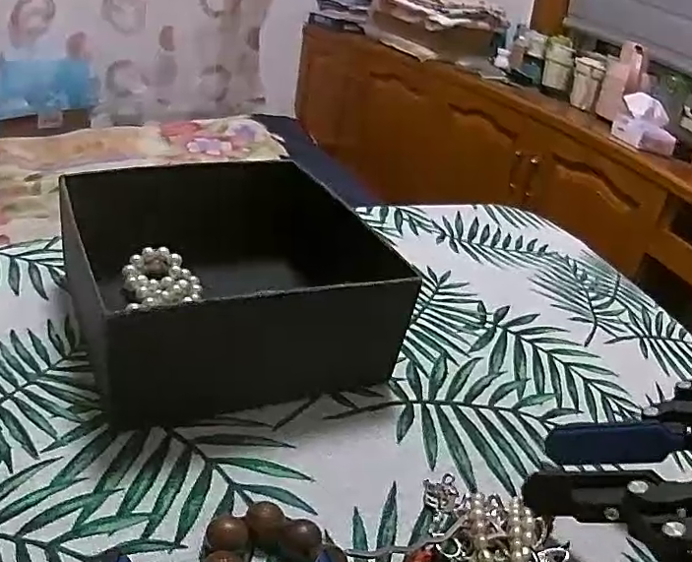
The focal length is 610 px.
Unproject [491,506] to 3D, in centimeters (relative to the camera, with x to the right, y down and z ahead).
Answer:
(5.7, 8.1, 21.2)

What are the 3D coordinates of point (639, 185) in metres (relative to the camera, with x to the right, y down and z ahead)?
(0.660, -0.241, 1.242)

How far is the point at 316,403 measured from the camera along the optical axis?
0.25 meters

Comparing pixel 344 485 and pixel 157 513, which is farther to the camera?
pixel 344 485

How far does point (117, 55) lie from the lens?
6.188ft

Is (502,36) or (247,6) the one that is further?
(247,6)

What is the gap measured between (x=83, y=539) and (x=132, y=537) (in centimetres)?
1.7

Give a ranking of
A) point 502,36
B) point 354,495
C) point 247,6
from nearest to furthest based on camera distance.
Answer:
point 354,495
point 502,36
point 247,6

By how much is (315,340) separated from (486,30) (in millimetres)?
1806

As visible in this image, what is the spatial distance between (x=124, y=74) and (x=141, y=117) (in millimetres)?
175

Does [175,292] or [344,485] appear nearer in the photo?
[344,485]

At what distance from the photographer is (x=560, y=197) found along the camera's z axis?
1428mm

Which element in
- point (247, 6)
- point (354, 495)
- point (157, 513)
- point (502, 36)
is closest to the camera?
point (157, 513)

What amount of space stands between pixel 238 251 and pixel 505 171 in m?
1.36

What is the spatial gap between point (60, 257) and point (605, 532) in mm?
307

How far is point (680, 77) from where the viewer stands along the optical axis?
146.1cm

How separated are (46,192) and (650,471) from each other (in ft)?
3.68

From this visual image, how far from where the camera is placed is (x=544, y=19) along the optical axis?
6.004 ft

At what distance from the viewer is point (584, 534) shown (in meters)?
0.22

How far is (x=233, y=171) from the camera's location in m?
0.32

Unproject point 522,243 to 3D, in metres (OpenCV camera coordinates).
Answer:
(0.137, -0.033, 0.458)

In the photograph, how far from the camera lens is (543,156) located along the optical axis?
1458mm

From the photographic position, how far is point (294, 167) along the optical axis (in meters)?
0.33
